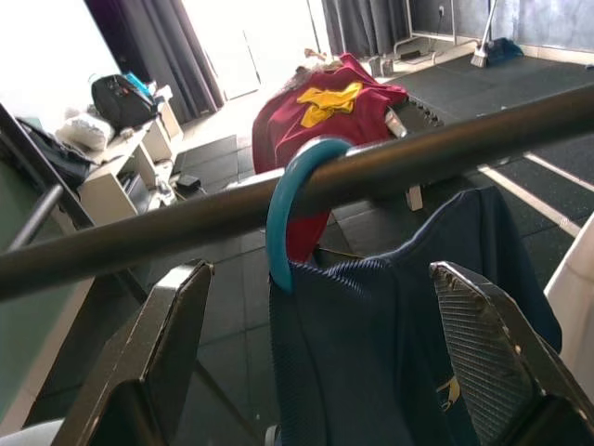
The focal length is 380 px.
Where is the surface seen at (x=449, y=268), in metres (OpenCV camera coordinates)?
(0.041, 0.013, 0.104)

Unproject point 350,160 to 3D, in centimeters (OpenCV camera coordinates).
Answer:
(1.6, -2.0, 12.3)

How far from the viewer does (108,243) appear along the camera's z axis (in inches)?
4.76

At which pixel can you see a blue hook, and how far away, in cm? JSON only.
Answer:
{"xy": [283, 215], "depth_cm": 11.9}

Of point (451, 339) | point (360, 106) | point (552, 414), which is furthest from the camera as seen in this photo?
point (360, 106)

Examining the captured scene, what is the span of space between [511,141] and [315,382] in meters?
0.10

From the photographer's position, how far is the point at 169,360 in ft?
0.24

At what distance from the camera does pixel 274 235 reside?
12.3 centimetres

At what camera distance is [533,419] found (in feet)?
0.22

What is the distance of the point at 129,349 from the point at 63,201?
0.70 metres

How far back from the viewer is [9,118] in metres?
0.58

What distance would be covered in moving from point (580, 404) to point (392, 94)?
1451 mm

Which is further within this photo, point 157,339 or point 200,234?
point 200,234

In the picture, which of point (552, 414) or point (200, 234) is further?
point (200, 234)

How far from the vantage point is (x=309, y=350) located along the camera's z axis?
11.8cm

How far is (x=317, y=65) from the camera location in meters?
1.64

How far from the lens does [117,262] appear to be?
122mm
